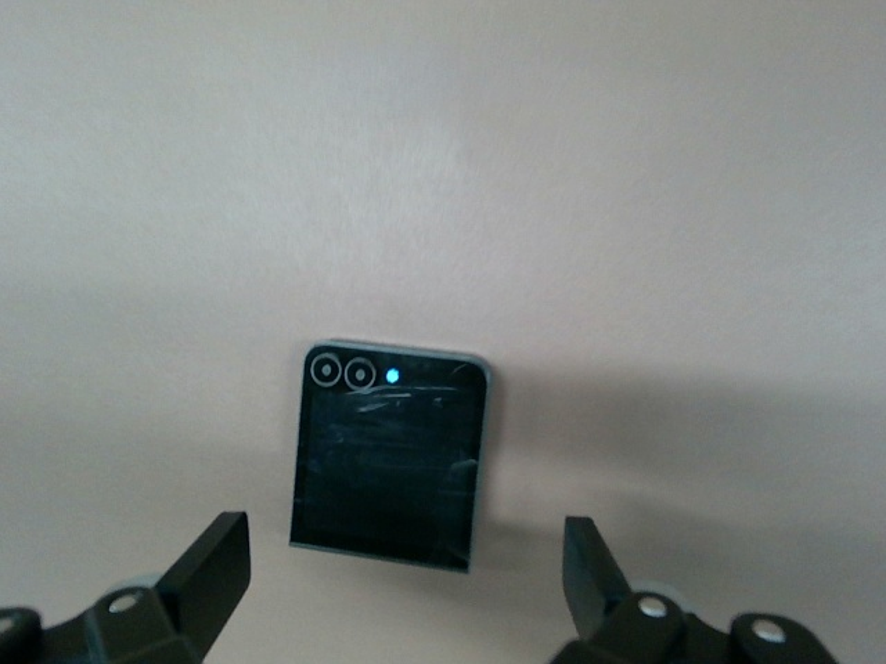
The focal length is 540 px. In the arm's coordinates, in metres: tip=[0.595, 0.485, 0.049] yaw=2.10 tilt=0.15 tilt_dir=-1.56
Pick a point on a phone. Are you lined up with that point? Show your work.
Phone: at (391, 455)
Where the gripper would land: (433, 481)
Gap right in the image ≈ -0.016 m
Gap up in the image ≈ 0.010 m
Image right, in the arm's axes = (cos(yaw), sin(yaw)) = (cos(2.10), sin(2.10)) = (-0.505, 0.863)
Image up, in the arm's axes = (-sin(yaw), cos(yaw)) = (-0.863, -0.505)
Move = gap right × image right + gap up × image up = -0.016 × (-0.505, 0.863) + 0.010 × (-0.863, -0.505) = (-0.001, -0.019) m
Target = tip + move = (0.595, 0.485) + (-0.001, -0.019) = (0.594, 0.466) m
Length of the move = √((-0.001)² + (-0.019)²) = 0.019 m
Lined up (within 0.02 m)? 0.019 < 0.02, so yes
